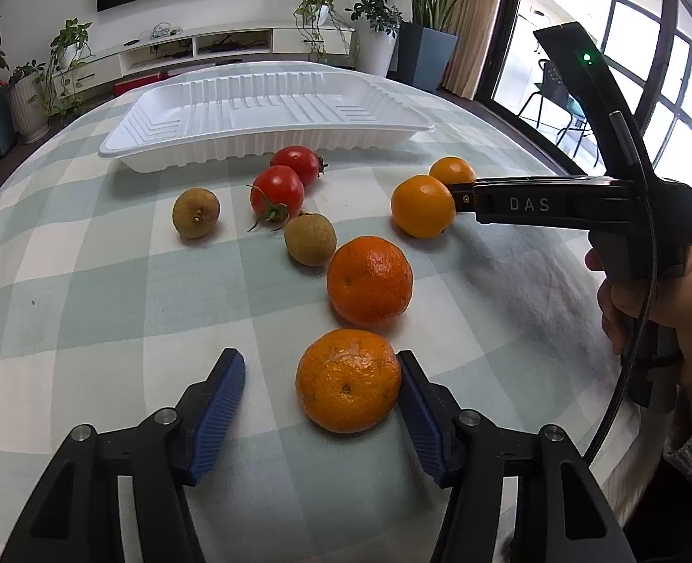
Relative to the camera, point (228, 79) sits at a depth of 29.2 cm.
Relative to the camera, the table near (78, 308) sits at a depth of 11.6 cm.
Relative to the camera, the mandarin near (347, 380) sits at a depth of 9.7 cm.
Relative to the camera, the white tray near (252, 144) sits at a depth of 19.8 cm.
